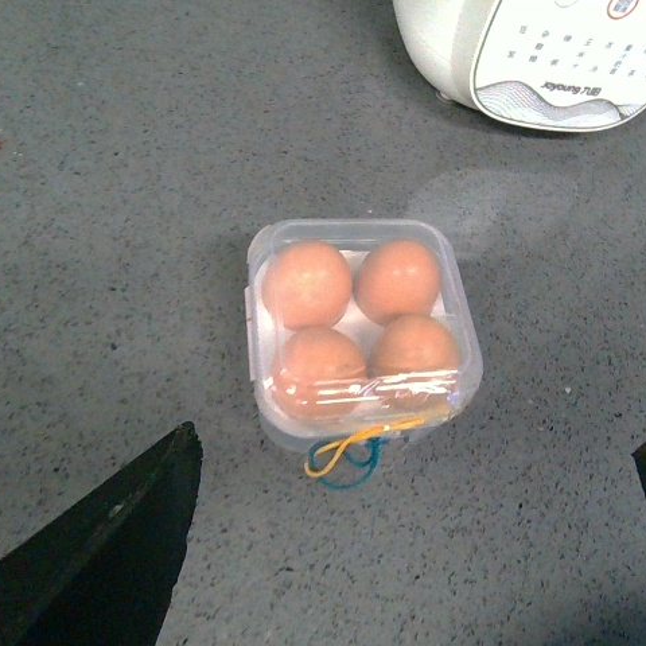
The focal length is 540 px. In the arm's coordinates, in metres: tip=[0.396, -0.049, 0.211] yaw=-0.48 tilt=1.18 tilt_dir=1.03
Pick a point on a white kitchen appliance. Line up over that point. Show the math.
White kitchen appliance: at (579, 66)
Where the gripper would land: (323, 606)
Error right in the image ~ 0.137 m
Error up in the image ~ 0.308 m
Image right, in the arm's axes = (cos(yaw), sin(yaw)) = (cos(-0.48), sin(-0.48)) = (0.887, -0.462)
Image up, in the arm's axes = (-sin(yaw), cos(yaw)) = (0.462, 0.887)
Move = error right * image right + error up * image up = 0.137 * (0.887, -0.462) + 0.308 * (0.462, 0.887) = (0.264, 0.210) m
Target = tip + move = (0.396, -0.049) + (0.264, 0.210) = (0.660, 0.161) m
Length of the move = sqrt(0.264**2 + 0.210**2) = 0.337 m
Lined up to begin with (within 0.02 m)? 0.337 >= 0.02, so no
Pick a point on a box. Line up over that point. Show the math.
Box: at (378, 397)
Where the gripper would land: (323, 606)
Error right in the image ~ 0.011 m
Error up in the image ~ 0.069 m
Image right, in the arm's axes = (cos(yaw), sin(yaw)) = (cos(-0.48), sin(-0.48)) = (0.887, -0.462)
Image up, in the arm's axes = (-sin(yaw), cos(yaw)) = (0.462, 0.887)
Move = error right * image right + error up * image up = 0.011 * (0.887, -0.462) + 0.069 * (0.462, 0.887) = (0.042, 0.056) m
Target = tip + move = (0.396, -0.049) + (0.042, 0.056) = (0.438, 0.007) m
Length of the move = sqrt(0.042**2 + 0.056**2) = 0.070 m
Lined up to begin with (within 0.02 m)? 0.070 >= 0.02, so no
